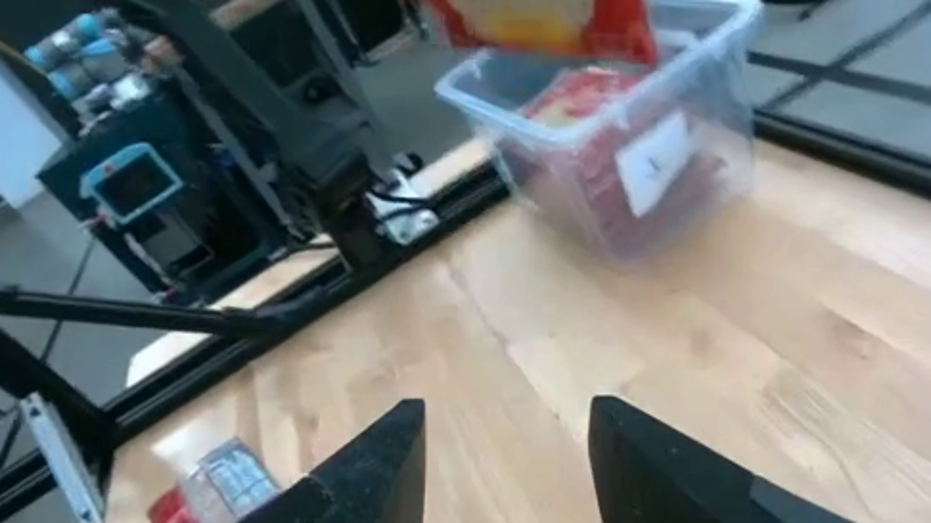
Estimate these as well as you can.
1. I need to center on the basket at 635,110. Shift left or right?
right
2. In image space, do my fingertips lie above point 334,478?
yes
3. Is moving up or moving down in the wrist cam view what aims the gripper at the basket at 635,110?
up
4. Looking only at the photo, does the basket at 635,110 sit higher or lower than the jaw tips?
higher
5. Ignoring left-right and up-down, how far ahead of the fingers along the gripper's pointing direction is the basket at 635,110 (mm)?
347 mm
